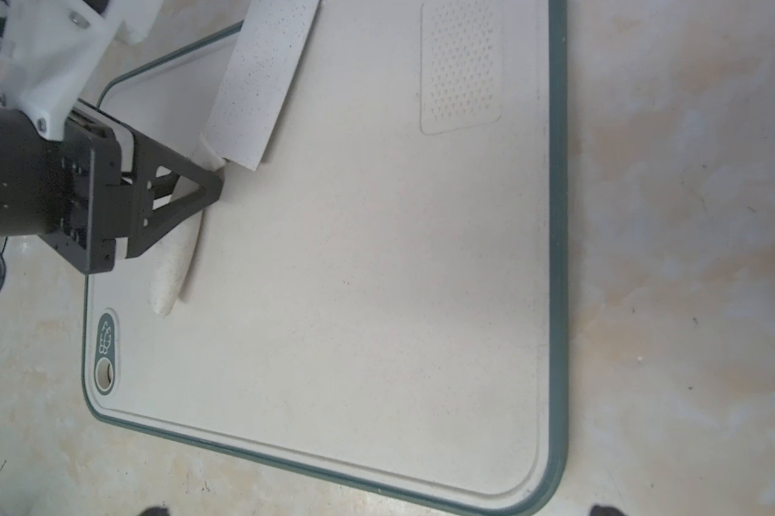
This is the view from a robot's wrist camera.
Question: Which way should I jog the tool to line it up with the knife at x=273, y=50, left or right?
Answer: Left.

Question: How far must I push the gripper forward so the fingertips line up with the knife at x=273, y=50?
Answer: 24.9 cm.

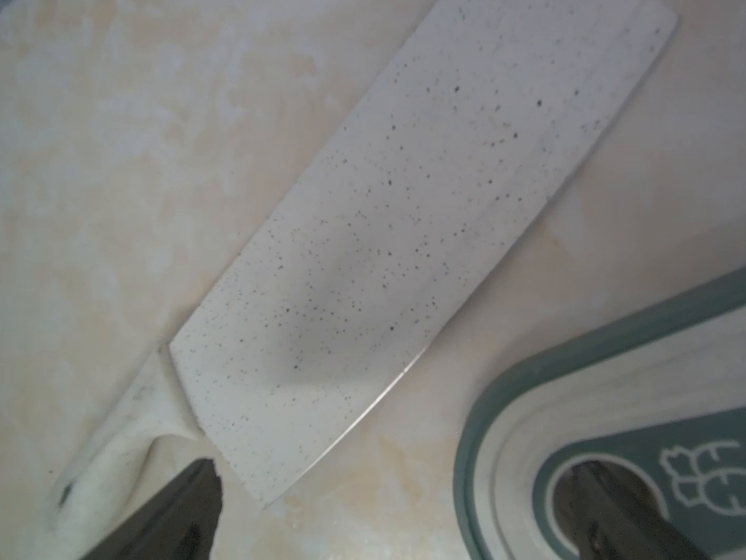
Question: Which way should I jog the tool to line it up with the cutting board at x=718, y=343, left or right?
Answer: Right.

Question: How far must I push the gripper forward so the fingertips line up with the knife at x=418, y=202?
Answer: 4.8 cm.

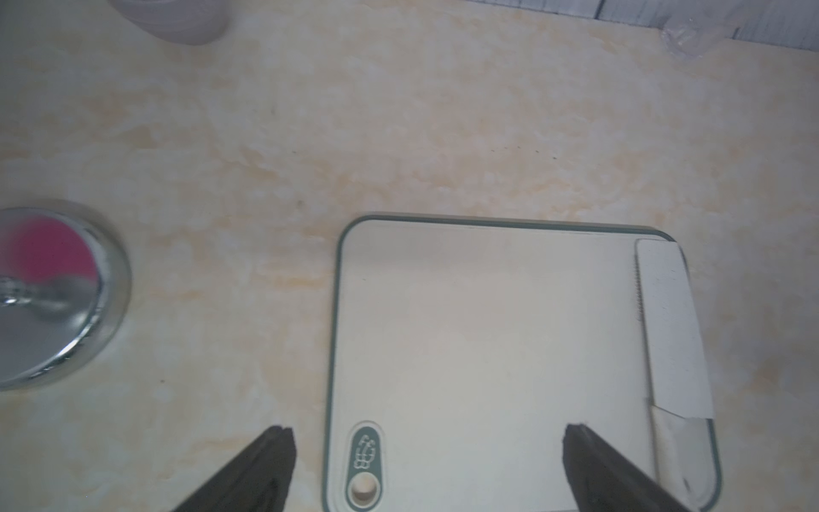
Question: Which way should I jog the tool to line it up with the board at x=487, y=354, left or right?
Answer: Right.

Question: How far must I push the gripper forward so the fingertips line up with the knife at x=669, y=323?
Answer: 19.5 cm.

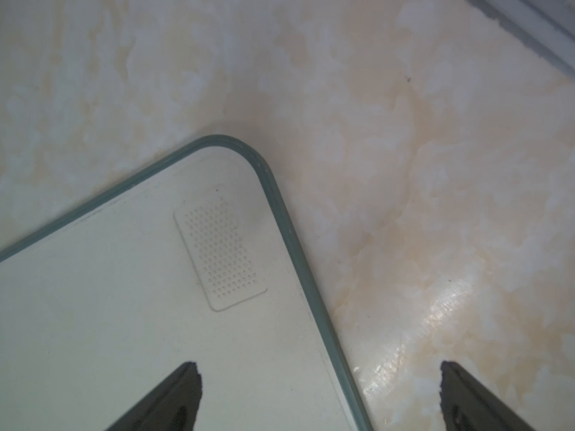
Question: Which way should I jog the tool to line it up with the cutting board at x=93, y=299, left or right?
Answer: Left.

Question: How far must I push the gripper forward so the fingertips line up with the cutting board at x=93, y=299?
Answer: 7.6 cm.

